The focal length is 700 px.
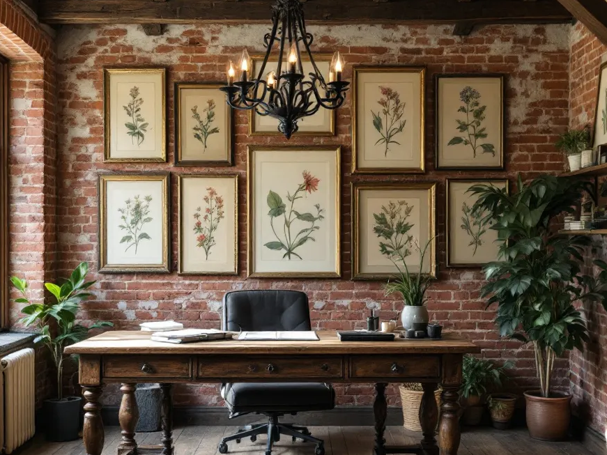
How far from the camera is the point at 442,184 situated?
562cm

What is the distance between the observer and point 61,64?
557cm

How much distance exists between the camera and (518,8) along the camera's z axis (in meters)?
5.34

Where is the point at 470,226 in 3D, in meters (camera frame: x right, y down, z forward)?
(1.33, 0.00, 5.60)

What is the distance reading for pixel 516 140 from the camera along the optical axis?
223 inches

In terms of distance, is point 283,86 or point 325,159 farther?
point 325,159

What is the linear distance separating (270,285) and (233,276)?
11.8 inches

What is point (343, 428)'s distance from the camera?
5.43 meters

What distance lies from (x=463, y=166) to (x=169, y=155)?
2346 mm

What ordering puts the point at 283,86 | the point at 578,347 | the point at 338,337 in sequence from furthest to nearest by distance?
the point at 578,347, the point at 338,337, the point at 283,86

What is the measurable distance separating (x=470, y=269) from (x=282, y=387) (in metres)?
2.06

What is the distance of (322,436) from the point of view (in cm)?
517

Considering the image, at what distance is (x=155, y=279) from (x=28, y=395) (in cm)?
130

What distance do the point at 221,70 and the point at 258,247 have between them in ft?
4.76

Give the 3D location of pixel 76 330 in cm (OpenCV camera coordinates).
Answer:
(-169, 77, 511)

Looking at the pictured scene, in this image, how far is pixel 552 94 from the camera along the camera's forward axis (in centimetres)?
567

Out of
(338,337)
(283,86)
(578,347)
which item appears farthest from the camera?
(578,347)

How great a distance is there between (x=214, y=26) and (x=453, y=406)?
11.4 ft

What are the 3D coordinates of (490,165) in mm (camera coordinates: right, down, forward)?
(1487, -492, 5627)

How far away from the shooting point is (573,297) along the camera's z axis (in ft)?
17.6

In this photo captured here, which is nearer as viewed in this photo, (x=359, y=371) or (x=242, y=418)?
(x=359, y=371)

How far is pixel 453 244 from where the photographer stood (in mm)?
5594

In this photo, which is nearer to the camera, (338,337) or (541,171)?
(338,337)
